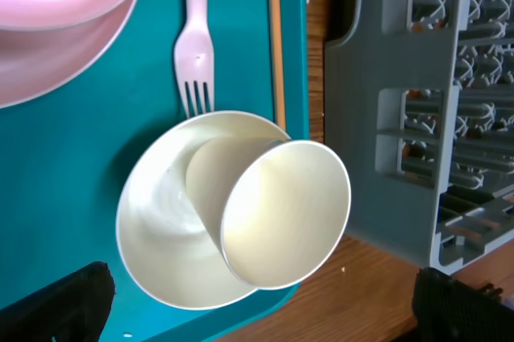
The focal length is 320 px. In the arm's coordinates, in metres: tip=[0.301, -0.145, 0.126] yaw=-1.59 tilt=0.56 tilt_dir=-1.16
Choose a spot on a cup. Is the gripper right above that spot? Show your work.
Cup: pixel (268, 185)
Going straight down, the gripper lands at: (165, 179)
Gap right in the image ≈ 0.060 m
Gap up in the image ≈ -0.006 m
Image right, in the arm's axes = (cos(yaw), sin(yaw)) = (cos(-1.59), sin(-1.59)) = (-0.019, -1.000)
Image up, in the arm's axes = (-sin(yaw), cos(yaw)) = (1.000, -0.019)
Move = gap right × image right + gap up × image up = 0.060 × (-0.019, -1.000) + (-0.006) × (1.000, -0.019) = (-0.007, -0.060) m
Goal = tip + move = (0.301, -0.145) + (-0.007, -0.060) = (0.294, -0.205) m
Distance to move = √((-0.007)² + (-0.060)²) = 0.060 m
Lined up (within 0.02 m)? 0.060 ≥ 0.02, so no
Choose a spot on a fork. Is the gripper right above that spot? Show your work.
Fork: pixel (195, 46)
Going straight down, the gripper lands at: (165, 179)
Gap right in the image ≈ 0.021 m
Gap up in the image ≈ 0.080 m
Image right, in the arm's axes = (cos(yaw), sin(yaw)) = (cos(-1.59), sin(-1.59)) = (-0.019, -1.000)
Image up, in the arm's axes = (-sin(yaw), cos(yaw)) = (1.000, -0.019)
Move = gap right × image right + gap up × image up = 0.021 × (-0.019, -1.000) + 0.080 × (1.000, -0.019) = (0.080, -0.023) m
Goal = tip + move = (0.301, -0.145) + (0.080, -0.023) = (0.381, -0.168) m
Distance to move = √(0.080² + (-0.023)²) = 0.083 m
Lined up (within 0.02 m)? 0.083 ≥ 0.02, so no
